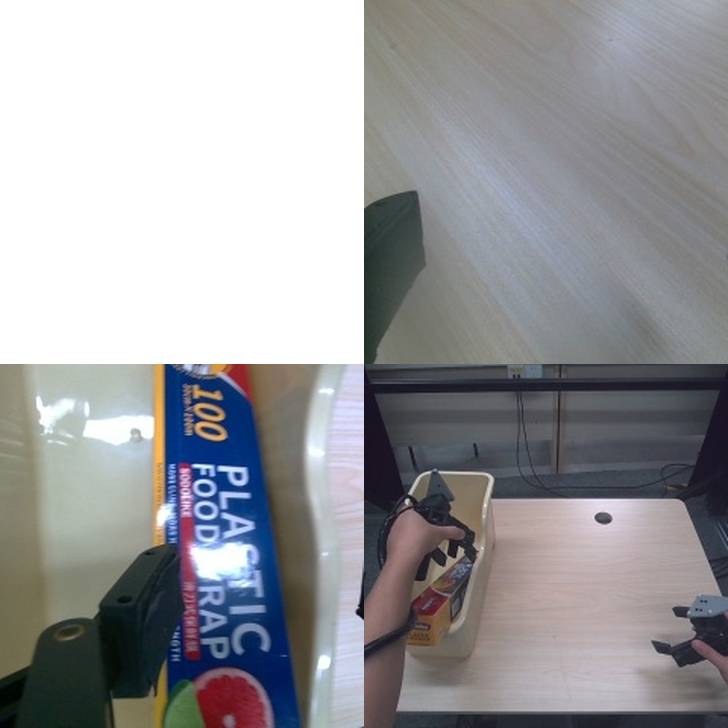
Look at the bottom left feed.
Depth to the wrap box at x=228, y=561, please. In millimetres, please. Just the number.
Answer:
137
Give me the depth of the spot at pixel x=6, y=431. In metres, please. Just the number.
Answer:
0.217
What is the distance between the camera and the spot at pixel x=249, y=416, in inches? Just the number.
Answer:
6.5
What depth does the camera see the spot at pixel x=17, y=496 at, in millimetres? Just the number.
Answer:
226
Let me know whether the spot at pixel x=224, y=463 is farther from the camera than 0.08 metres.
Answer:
yes
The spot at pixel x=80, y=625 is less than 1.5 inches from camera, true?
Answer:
no
